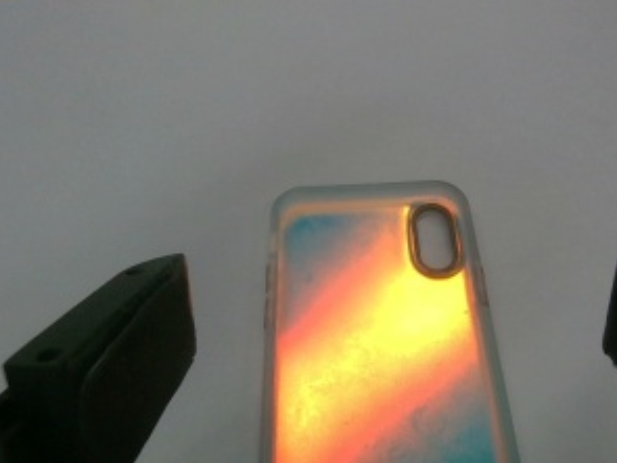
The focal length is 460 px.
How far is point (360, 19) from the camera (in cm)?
24.7
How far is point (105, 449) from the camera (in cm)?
6.4
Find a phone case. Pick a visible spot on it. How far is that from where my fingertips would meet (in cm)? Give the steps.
Where the fingertips would meet: pixel (392, 273), depth ≈ 11.4 cm
Phone case: pixel (381, 346), depth ≈ 15.7 cm
Ahead = object depth − fingertip depth = 15.7 − 11.4 = 4.3 cm
Right of the fingertips ≈ 0.0 cm
Down from the fingertips ≈ 2.8 cm
Total distance = √(ahead² + right² + down²) = √(4.3² + 0.0² + 2.8²) = 5.1 cm
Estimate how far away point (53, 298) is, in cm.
16.5
